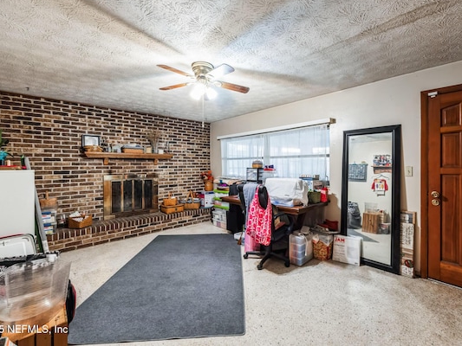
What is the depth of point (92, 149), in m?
3.85
